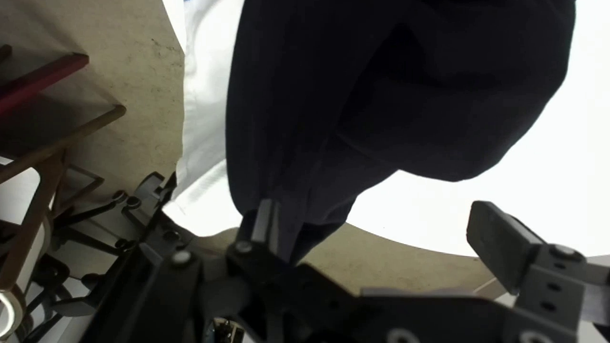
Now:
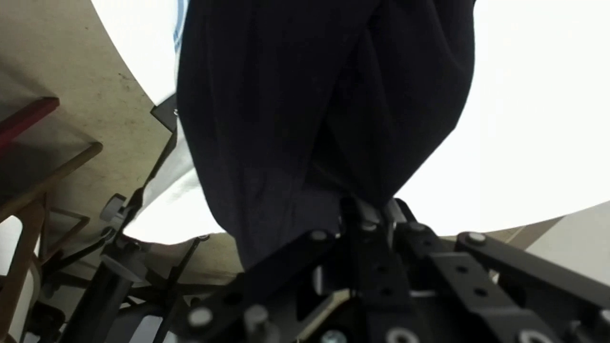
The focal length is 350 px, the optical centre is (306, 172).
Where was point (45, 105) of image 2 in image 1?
[75, 61]
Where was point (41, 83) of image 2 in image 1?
[74, 38]
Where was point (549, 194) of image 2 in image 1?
[594, 228]
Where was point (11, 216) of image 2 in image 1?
[30, 168]
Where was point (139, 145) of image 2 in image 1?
[162, 113]
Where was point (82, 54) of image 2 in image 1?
[118, 14]
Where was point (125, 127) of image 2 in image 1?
[150, 94]
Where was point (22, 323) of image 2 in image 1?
[29, 272]
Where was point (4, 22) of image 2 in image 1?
out of view
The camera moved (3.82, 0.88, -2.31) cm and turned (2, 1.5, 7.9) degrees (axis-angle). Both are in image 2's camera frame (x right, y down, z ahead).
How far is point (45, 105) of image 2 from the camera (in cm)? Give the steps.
Same point in image 1: (75, 61)
Lens distortion: small
Corrected for the turn = (75, 61) rotated by (-2, -1.5, -7.9) degrees = (51, 106)
Disparity in x = 51 − 45 = 6 px, too small to triangulate
Estimated depth ≈ 130.3 cm
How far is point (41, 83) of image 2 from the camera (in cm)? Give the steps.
Same point in image 1: (74, 38)
Lens distortion: small
Corrected for the turn = (74, 38) rotated by (-2, -1.5, -7.9) degrees = (48, 83)
Disparity in x = 48 − 41 = 7 px, too small to triangulate
Estimated depth ≈ 129.0 cm
